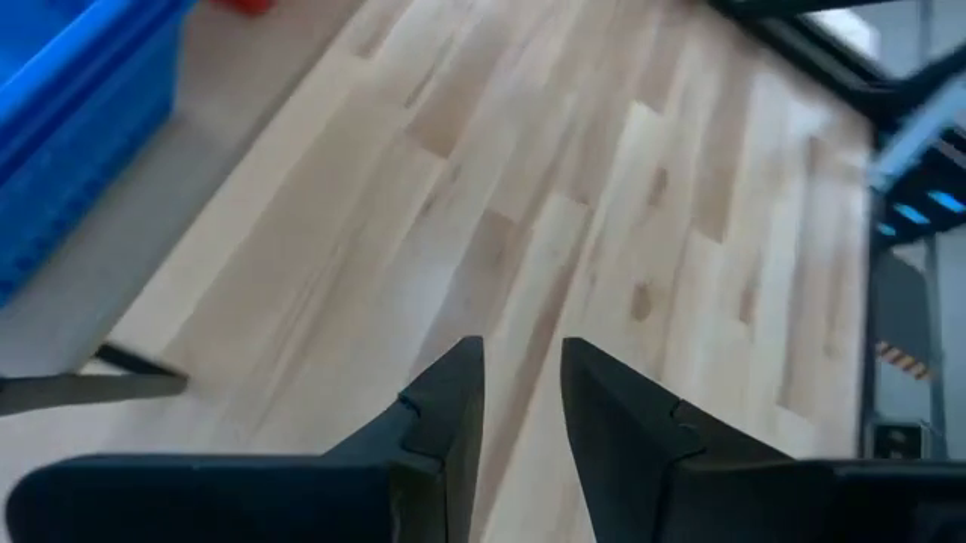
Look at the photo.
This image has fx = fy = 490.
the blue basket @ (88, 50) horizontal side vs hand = Left.
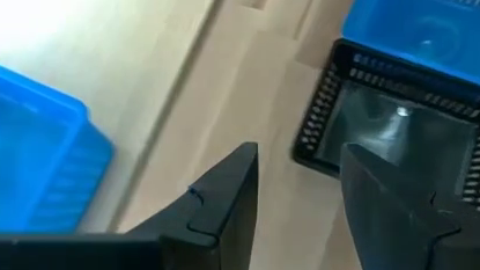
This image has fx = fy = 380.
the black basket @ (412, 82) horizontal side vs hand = Right.
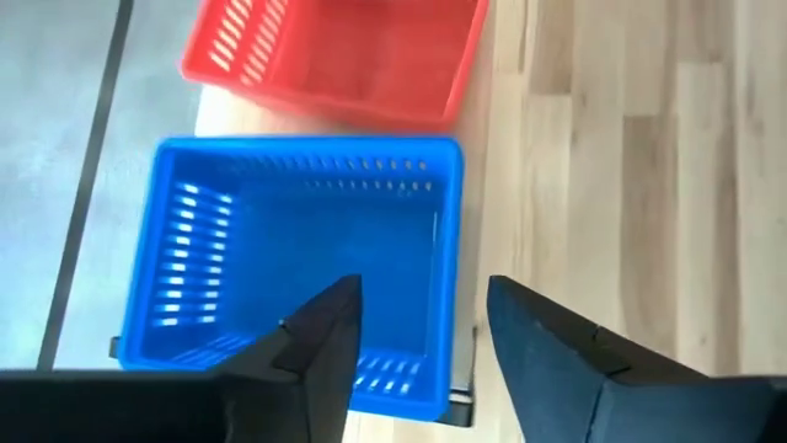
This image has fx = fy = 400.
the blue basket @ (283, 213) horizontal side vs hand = Left.
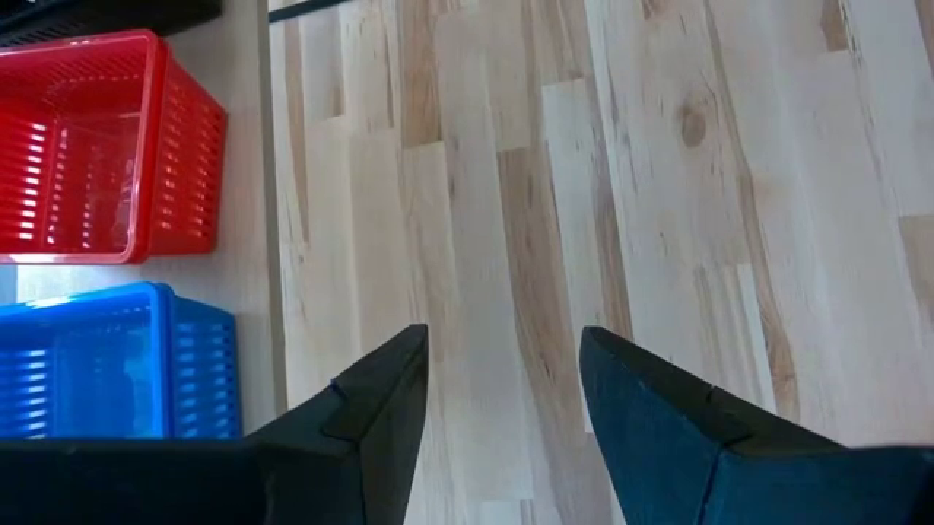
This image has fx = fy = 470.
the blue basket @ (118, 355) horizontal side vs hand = Left.
